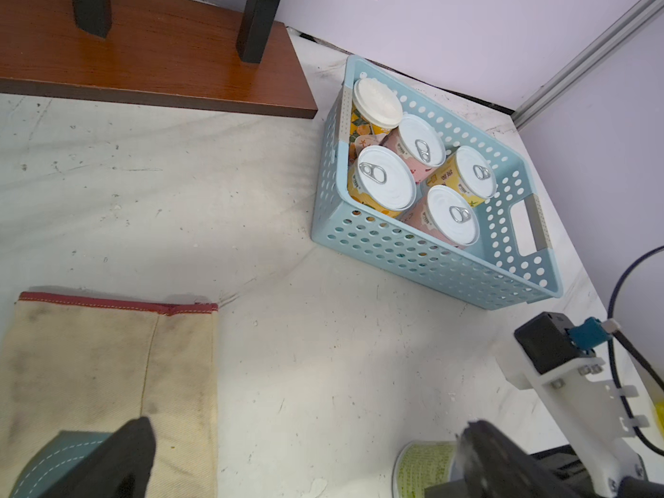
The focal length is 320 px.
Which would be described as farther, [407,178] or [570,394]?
[407,178]

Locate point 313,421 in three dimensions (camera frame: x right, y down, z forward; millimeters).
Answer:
(-16, 135, 266)

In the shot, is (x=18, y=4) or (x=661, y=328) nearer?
(x=18, y=4)

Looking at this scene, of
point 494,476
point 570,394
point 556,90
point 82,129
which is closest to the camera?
point 494,476

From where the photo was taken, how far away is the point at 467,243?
362 millimetres

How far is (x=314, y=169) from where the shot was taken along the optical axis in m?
0.391

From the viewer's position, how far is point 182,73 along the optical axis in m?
0.335

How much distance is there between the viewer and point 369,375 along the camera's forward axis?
31.0 centimetres

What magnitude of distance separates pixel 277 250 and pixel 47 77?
0.240 metres

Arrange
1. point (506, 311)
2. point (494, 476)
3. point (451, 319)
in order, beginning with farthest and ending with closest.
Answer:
point (506, 311)
point (451, 319)
point (494, 476)

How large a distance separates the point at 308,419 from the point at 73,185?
26.4 centimetres

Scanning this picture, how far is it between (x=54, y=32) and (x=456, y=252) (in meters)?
0.418

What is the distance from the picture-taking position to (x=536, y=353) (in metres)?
0.227

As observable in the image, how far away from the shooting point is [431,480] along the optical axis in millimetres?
248

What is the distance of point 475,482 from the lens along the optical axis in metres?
0.098

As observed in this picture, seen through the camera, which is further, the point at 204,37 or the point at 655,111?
the point at 655,111

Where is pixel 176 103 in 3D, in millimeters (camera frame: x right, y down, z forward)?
(-162, -141, 327)

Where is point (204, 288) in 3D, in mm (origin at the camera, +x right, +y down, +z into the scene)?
(-109, 31, 267)

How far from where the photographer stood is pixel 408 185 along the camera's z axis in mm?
364

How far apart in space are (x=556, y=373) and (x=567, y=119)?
0.730 metres

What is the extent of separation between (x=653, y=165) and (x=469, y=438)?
77.4cm

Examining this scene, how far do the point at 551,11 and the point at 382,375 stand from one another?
2.174ft

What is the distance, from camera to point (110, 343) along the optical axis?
21.0cm
